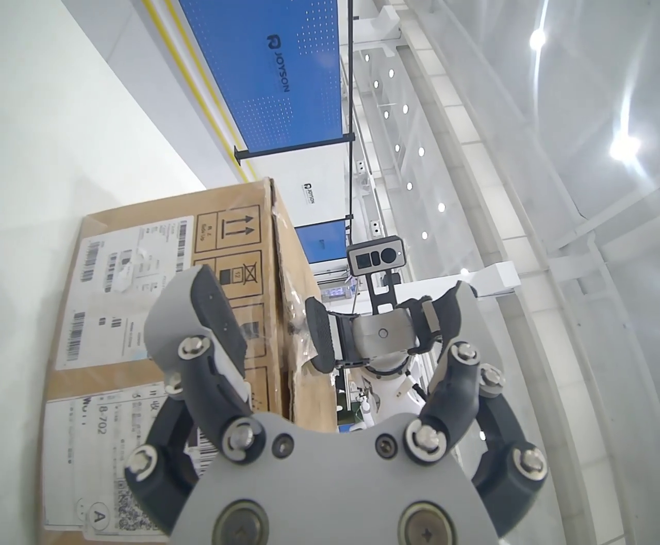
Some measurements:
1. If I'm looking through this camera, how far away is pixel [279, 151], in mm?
2352
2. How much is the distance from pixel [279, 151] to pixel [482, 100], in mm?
5779
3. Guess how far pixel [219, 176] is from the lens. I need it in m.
1.919
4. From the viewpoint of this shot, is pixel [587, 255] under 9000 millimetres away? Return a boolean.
True
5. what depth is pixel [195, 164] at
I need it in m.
1.556
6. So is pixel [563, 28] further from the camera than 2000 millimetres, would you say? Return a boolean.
True
